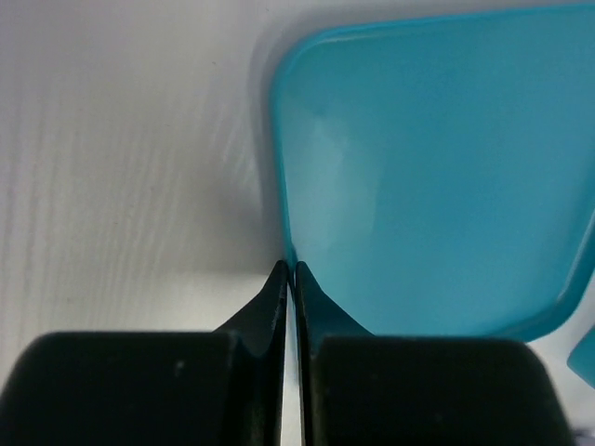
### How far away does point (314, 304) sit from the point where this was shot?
97 millimeters.

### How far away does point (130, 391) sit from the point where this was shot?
31 millimeters.

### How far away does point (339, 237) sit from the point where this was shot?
154 millimeters.

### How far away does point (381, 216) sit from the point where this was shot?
157 millimeters.

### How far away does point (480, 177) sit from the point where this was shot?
166 millimeters.

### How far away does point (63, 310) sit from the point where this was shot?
130 millimeters.

